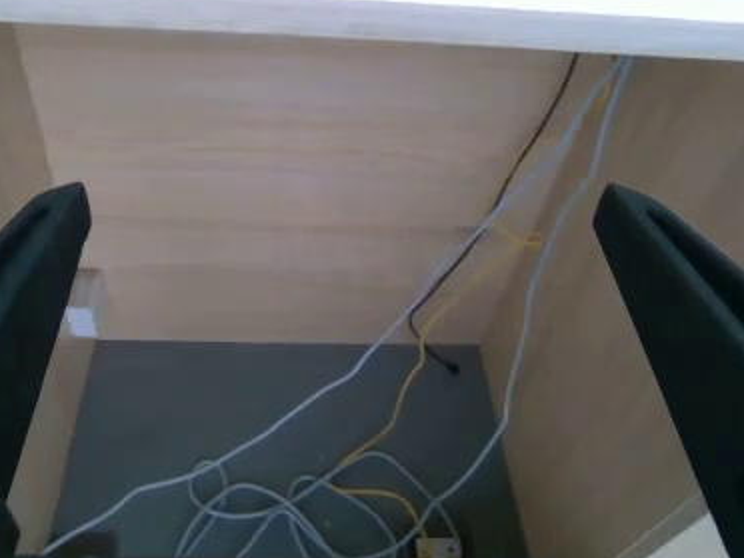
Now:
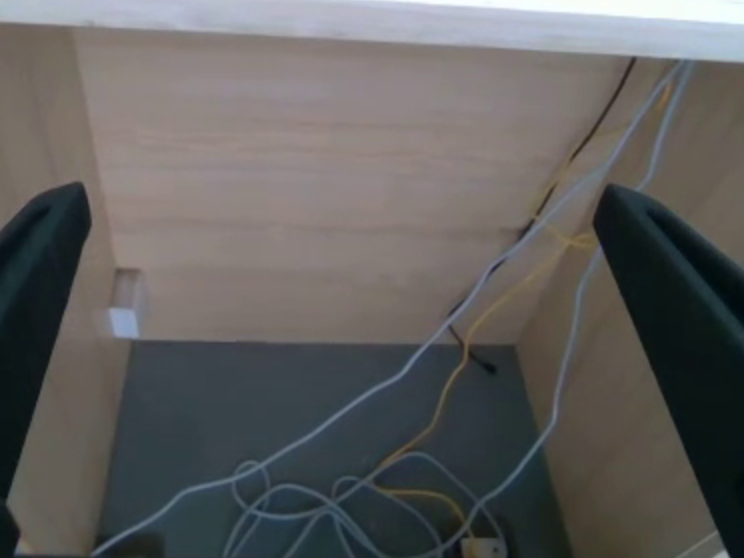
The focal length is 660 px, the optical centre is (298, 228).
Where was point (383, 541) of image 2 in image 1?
[337, 539]
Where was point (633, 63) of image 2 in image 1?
[575, 59]
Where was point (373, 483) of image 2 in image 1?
[330, 482]
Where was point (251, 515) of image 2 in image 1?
[205, 514]
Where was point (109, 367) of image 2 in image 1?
[62, 367]
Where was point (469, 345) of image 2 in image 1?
[425, 344]
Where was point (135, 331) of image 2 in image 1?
[92, 330]
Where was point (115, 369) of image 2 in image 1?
[70, 369]
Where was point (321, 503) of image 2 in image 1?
[276, 502]
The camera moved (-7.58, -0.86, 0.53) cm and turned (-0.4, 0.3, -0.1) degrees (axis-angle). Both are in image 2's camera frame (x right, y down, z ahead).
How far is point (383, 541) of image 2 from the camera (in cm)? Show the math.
Match in image 1: (337, 539)
Lens distortion: small
With the camera's turn undone = (337, 539) rotated by (0.4, -0.3, 0.1) degrees = (333, 533)
Shift in x = 333 - 383 = -50 px
Pixels from centre = 333 - 298 = 35 px
Depth = (focal length * move right - pixels from centre * move ahead) / shift = (660 * (-7.58) - 35 * 0.53) / (-50) = (-5002.8 - 18.55) / (-50) = -5021.35 / (-50) = 100.4 cm
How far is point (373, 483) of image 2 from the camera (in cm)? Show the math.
Match in image 1: (330, 482)
Lens distortion: small
With the camera's turn undone = (330, 482) rotated by (0.4, -0.3, 0.1) degrees = (326, 477)
Shift in x = 326 - 373 = -47 px
Pixels from centre = 326 - 298 = 28 px
Depth = (focal length * move right - pixels from centre * move ahead) / shift = (660 * (-7.58) - 28 * 0.53) / (-47) = (-5002.8 - 14.84) / (-47) = -5017.64 / (-47) = 106.8 cm
